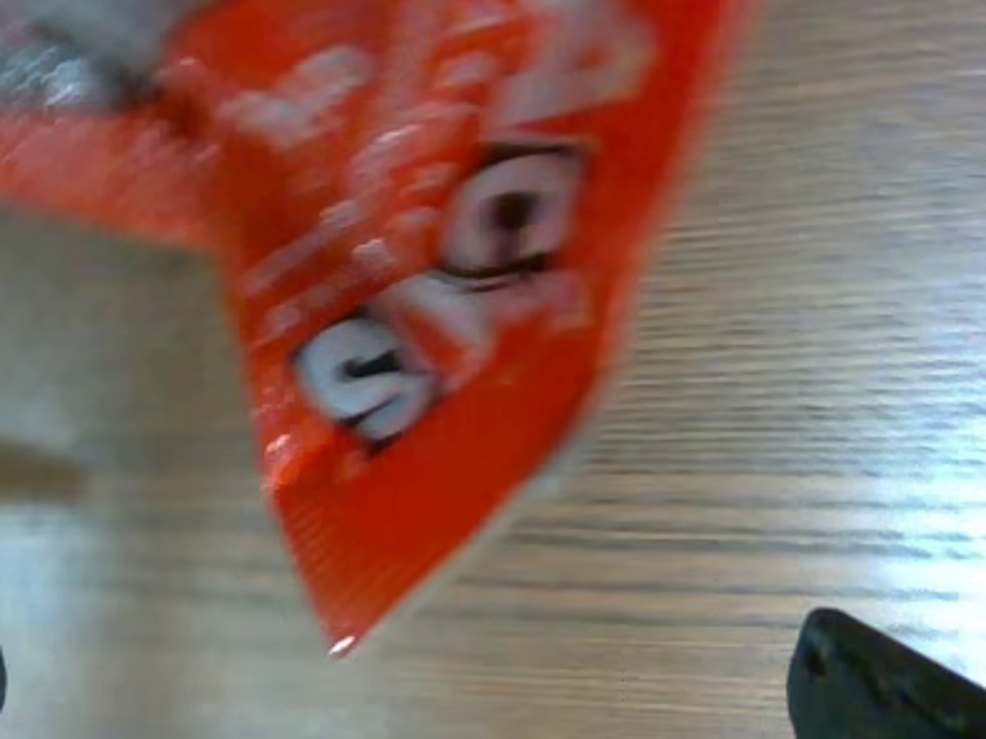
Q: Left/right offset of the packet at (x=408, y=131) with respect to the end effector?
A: Something like 0.2 centimetres right.
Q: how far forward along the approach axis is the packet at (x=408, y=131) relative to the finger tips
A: I'd say 3.1 centimetres.
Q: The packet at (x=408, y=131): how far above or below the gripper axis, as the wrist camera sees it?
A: Roughly 5.4 centimetres up.
